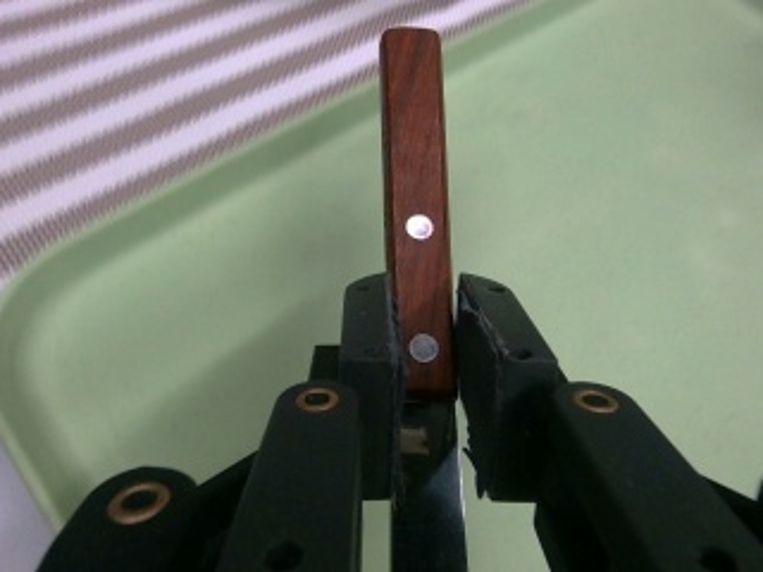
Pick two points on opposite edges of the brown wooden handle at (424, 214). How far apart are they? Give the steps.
Real size ≈ 1.1 cm
Edge pixels: (387, 216), (446, 213)
Apparent size = √((446 - 387)² + (216 - 213)²) = 59 px
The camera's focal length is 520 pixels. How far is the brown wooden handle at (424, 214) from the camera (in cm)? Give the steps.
Depth = focal length × real size / apparent size = 520 × 1.1 / 59 = 9.7 cm
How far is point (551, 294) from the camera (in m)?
0.171
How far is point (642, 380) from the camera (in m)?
0.161
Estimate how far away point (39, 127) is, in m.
0.174
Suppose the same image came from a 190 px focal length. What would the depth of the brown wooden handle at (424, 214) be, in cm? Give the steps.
Depth = focal length × real size / apparent size = 190 × 1.1 / 59 = 3.5 cm
